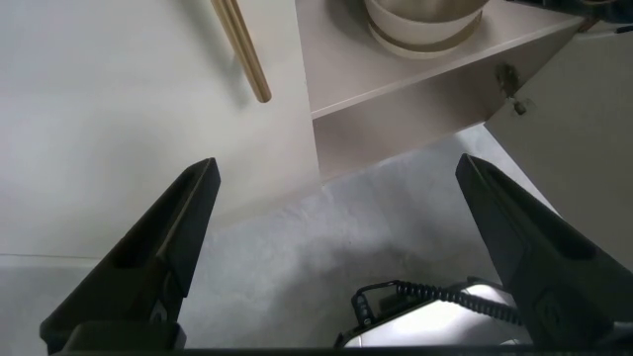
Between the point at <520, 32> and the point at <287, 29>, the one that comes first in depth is the point at <287, 29>.
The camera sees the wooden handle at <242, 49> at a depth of 18.8 centimeters.
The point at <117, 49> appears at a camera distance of 18.7 centimeters.
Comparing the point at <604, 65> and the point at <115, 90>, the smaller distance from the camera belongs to the point at <115, 90>.
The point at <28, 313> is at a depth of 43.8 centimeters.
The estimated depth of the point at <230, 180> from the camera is 45.1 centimeters.
